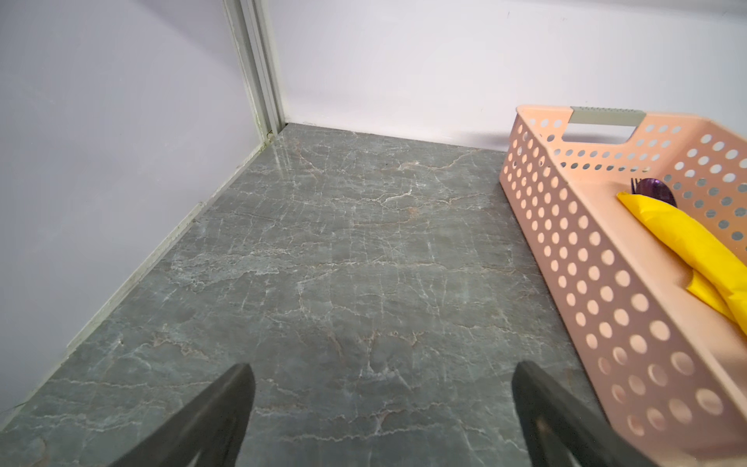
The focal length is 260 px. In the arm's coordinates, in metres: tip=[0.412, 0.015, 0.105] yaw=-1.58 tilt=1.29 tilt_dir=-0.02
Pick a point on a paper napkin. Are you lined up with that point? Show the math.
Paper napkin: at (687, 246)
Going straight down, the gripper lands at: (370, 442)
Gap right in the picture ≈ 0.294 m
Gap up in the picture ≈ 0.131 m
Picture right, in the arm's axes = (cos(yaw), sin(yaw)) = (cos(-1.58), sin(-1.58)) = (-0.009, -1.000)
Picture up, in the arm's axes = (-sin(yaw), cos(yaw)) = (1.000, -0.009)
Move = gap right × picture right + gap up × picture up = 0.294 × (-0.009, -1.000) + 0.131 × (1.000, -0.009) = (0.128, -0.295) m
Target = tip + move = (0.412, 0.015) + (0.128, -0.295) = (0.540, -0.280) m
Distance to move = √(0.128² + (-0.295)²) = 0.322 m
Lined up (within 0.02 m)? 0.322 ≥ 0.02, so no
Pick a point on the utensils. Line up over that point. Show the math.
Utensils: at (656, 191)
Going straight down, the gripper lands at: (370, 442)
Gap right in the picture ≈ 0.309 m
Gap up in the picture ≈ 0.197 m
Picture right, in the arm's axes = (cos(yaw), sin(yaw)) = (cos(-1.58), sin(-1.58)) = (-0.009, -1.000)
Picture up, in the arm's axes = (-sin(yaw), cos(yaw)) = (1.000, -0.009)
Move = gap right × picture right + gap up × picture up = 0.309 × (-0.009, -1.000) + 0.197 × (1.000, -0.009) = (0.194, -0.311) m
Target = tip + move = (0.412, 0.015) + (0.194, -0.311) = (0.606, -0.296) m
Distance to move = √(0.194² + (-0.311)²) = 0.367 m
Lined up to begin with (within 0.02 m)? 0.367 ≥ 0.02, so no
